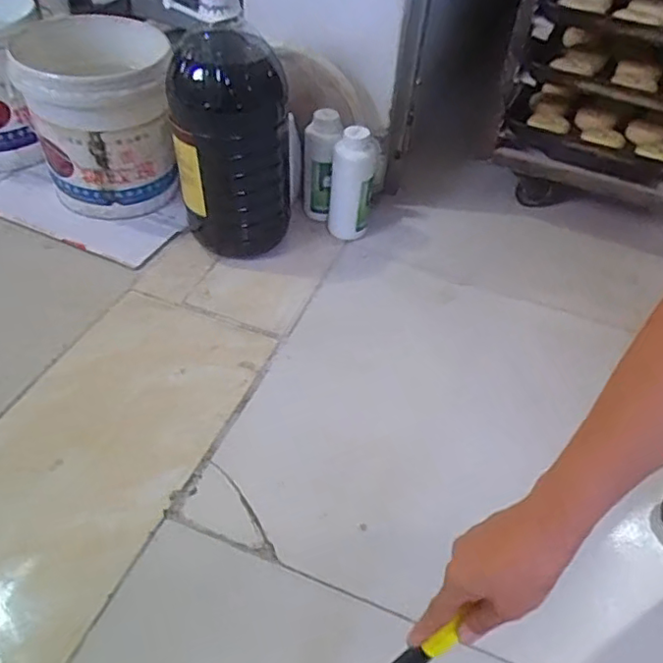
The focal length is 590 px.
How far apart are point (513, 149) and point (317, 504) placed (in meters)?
0.747

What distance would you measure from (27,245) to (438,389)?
74.2cm

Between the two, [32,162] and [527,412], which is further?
[32,162]

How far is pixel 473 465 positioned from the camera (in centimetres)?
79.2

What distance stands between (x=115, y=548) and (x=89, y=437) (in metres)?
0.173

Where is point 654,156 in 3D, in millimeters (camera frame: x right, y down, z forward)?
(563, -304, 1050)

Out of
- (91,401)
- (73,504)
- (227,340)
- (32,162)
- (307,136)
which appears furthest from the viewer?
(32,162)

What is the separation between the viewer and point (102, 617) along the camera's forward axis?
0.620 m

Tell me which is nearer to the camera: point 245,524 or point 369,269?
point 245,524

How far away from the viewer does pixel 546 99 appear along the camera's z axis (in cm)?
111.6

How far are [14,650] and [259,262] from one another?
0.674 metres

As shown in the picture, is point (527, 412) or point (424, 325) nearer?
point (527, 412)

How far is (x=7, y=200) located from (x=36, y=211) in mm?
67

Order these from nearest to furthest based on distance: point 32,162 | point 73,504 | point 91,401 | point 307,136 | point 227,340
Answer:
point 73,504 < point 91,401 < point 227,340 < point 307,136 < point 32,162

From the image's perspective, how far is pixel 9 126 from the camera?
109.2 cm

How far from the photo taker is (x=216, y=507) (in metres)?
0.722

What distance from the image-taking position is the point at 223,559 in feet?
2.221

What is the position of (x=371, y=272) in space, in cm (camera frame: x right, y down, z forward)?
(7.1, -10.3, 105.6)

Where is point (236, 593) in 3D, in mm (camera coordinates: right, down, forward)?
(-107, 295, 656)

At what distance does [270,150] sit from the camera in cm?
93.6

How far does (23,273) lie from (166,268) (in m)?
0.229

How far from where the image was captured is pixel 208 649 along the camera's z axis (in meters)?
0.618

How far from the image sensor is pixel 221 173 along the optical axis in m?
0.919
